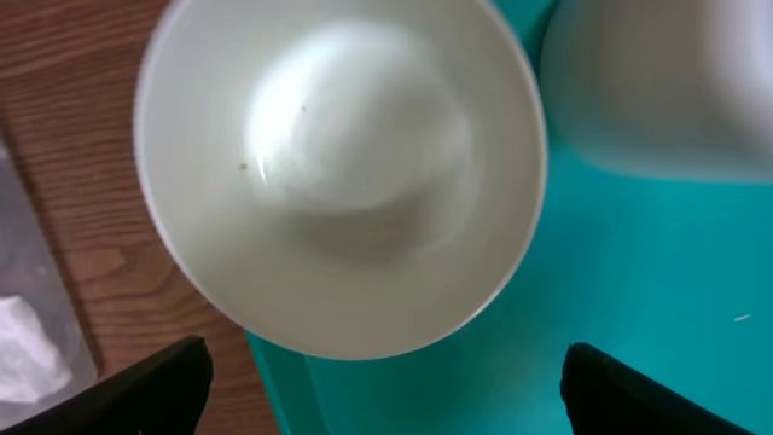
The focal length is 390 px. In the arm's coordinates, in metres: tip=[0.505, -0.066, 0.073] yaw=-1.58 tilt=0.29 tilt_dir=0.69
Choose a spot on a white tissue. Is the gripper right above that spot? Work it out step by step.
White tissue: at (36, 375)
Spot straight below the gripper: (408, 290)
Error right in the image: about -0.195 m
Error up in the image: about -0.074 m
Image right, in the arm's axes = (cos(yaw), sin(yaw)) = (cos(-1.58), sin(-1.58)) = (-0.009, -1.000)
Image up, in the arm's axes = (-sin(yaw), cos(yaw)) = (1.000, -0.009)
Move = error right * image right + error up * image up = -0.195 * (-0.009, -1.000) + (-0.074) * (1.000, -0.009) = (-0.072, 0.196) m
Goal = tip + move = (0.505, -0.066) + (-0.072, 0.196) = (0.433, 0.130) m
Length of the move = sqrt((-0.072)^2 + 0.196^2) = 0.209 m
Lined up (within 0.02 m)? 0.209 >= 0.02, so no
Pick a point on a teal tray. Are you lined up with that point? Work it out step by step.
Teal tray: at (643, 277)
Spot straight below the gripper: (408, 290)
Error right in the image: about 0.086 m
Error up in the image: about 0.001 m
Image right, in the arm's axes = (cos(yaw), sin(yaw)) = (cos(-1.58), sin(-1.58)) = (-0.009, -1.000)
Image up, in the arm's axes = (-sin(yaw), cos(yaw)) = (1.000, -0.009)
Move = error right * image right + error up * image up = 0.086 * (-0.009, -1.000) + 0.001 * (1.000, -0.009) = (0.000, -0.086) m
Goal = tip + move = (0.505, -0.066) + (0.000, -0.086) = (0.505, -0.152) m
Length of the move = sqrt(0.000^2 + (-0.086)^2) = 0.086 m
Lined up (within 0.02 m)? 0.086 >= 0.02, so no
